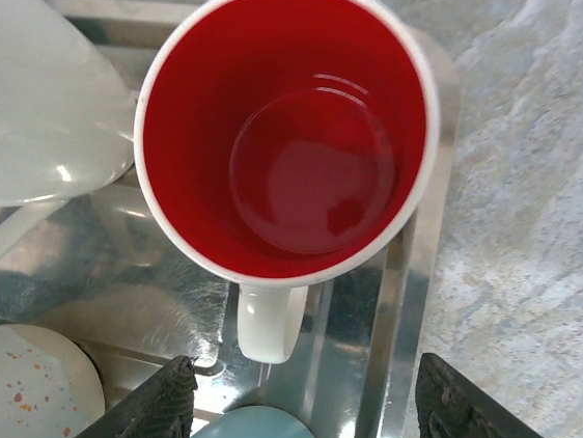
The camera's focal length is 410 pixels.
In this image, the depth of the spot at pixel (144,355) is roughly 20.2 centimetres.
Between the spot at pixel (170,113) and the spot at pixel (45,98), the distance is 4.1 centimetres.
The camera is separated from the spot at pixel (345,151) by 17.6 centimetres.
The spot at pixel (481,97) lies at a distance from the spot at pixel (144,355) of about 20.1 centimetres.
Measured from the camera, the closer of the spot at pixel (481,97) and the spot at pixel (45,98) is the spot at pixel (45,98).
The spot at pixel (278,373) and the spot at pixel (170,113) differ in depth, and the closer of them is the spot at pixel (170,113).
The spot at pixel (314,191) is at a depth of 17.8 centimetres.
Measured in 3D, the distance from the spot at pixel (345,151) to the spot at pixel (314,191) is 2.2 centimetres.
